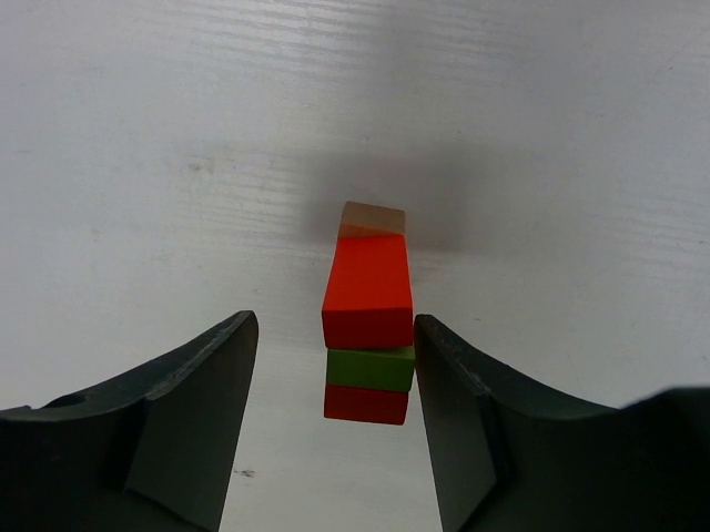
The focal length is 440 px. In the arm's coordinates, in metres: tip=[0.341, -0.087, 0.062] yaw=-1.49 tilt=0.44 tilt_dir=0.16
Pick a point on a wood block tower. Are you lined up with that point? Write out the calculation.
Wood block tower: at (368, 320)
Going straight down, the gripper lands at: (334, 322)
Gap right in the picture ~ 0.011 m
Gap up in the picture ~ 0.017 m
Picture right, in the arm's axes = (cos(yaw), sin(yaw)) = (cos(-1.49), sin(-1.49)) = (0.081, -0.997)
Picture up, in the arm's axes = (-sin(yaw), cos(yaw)) = (0.997, 0.081)
Move = gap right * picture right + gap up * picture up = 0.011 * (0.081, -0.997) + 0.017 * (0.997, 0.081) = (0.018, -0.010) m
Target = tip + move = (0.341, -0.087) + (0.018, -0.010) = (0.359, -0.097) m
Length of the move = sqrt(0.018**2 + (-0.010)**2) = 0.021 m
Lined up (within 0.02 m)? 0.021 >= 0.02, so no
